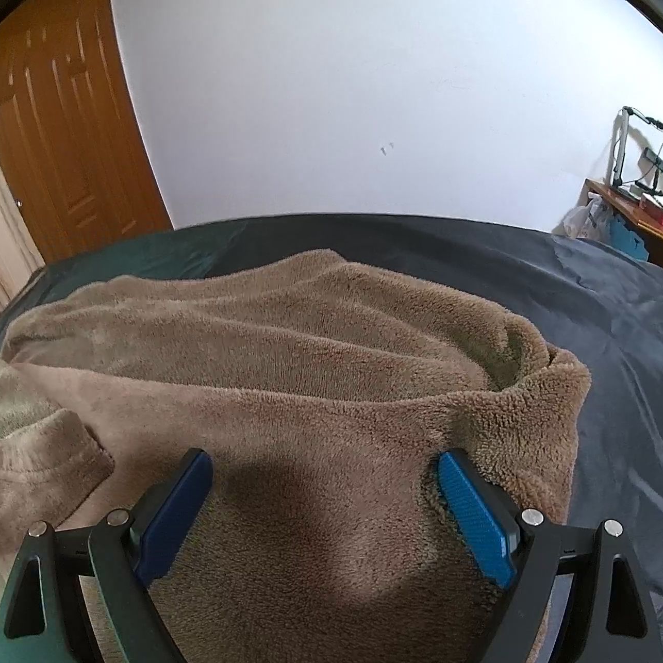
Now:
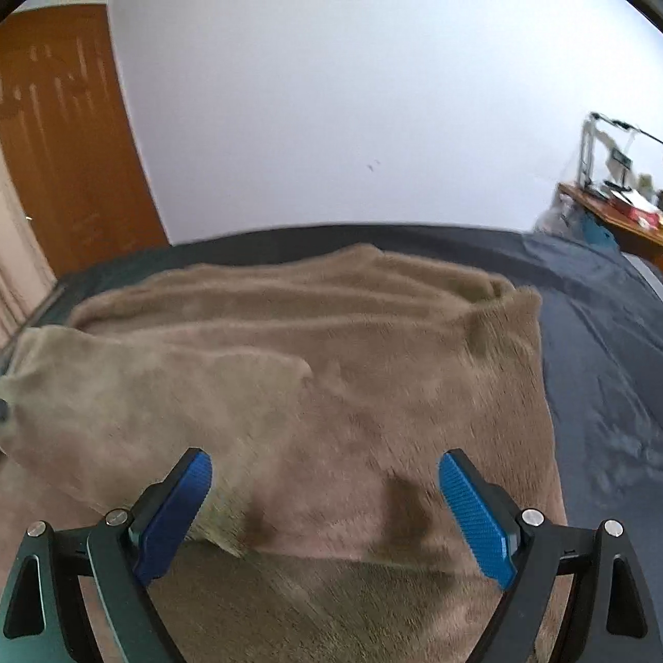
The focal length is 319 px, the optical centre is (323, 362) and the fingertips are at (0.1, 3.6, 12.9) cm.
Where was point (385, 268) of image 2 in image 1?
[343, 291]
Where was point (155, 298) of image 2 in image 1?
[69, 321]
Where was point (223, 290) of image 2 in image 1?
[133, 315]
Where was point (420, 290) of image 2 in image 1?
[392, 333]
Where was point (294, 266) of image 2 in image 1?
[221, 283]
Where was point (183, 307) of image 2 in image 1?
[92, 334]
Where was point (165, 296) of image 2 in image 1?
[77, 319]
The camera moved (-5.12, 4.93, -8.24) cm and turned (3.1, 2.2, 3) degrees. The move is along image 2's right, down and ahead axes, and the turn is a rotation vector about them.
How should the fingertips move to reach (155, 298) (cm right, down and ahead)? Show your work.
Same point in image 1: (69, 321)
Lens distortion: too large to triangulate
Depth by eye ≈ 26.9 cm
Right of the camera ≈ -16.0 cm
Down from the camera ≈ -6.1 cm
Offset = (right, down, depth) - fingertips = (-16.0, -6.1, 26.9) - (0.1, 3.6, 12.9) = (-16.1, -9.7, 14.0) cm
Would closing now pinch that exact spot? no
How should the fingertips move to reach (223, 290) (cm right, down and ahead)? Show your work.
Same point in image 1: (133, 315)
Lens distortion: too large to triangulate
Depth by eye ≈ 26.7 cm
Right of the camera ≈ -8.9 cm
Down from the camera ≈ -6.4 cm
Offset = (right, down, depth) - fingertips = (-8.9, -6.4, 26.7) - (0.1, 3.6, 12.9) = (-9.0, -10.0, 13.8) cm
Would closing now pinch that exact spot? no
